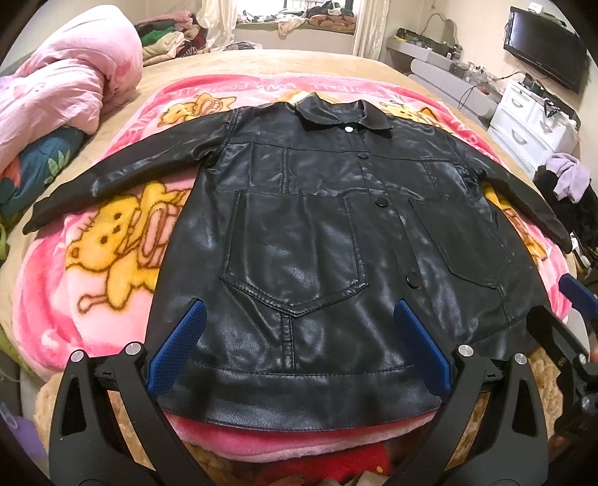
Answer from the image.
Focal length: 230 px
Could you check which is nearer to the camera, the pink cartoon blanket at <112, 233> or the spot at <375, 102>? The pink cartoon blanket at <112, 233>.
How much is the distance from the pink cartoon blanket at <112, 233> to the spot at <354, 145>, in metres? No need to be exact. Just about 0.39 m.
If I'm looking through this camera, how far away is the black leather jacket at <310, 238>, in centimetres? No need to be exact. It's roughly 22 cm from the lens.
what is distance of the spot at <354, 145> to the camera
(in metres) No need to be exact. Close to 0.36 m.
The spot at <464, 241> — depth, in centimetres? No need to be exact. It's roughly 24 cm from the lens.
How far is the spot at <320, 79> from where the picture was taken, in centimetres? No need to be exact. Around 64 cm.
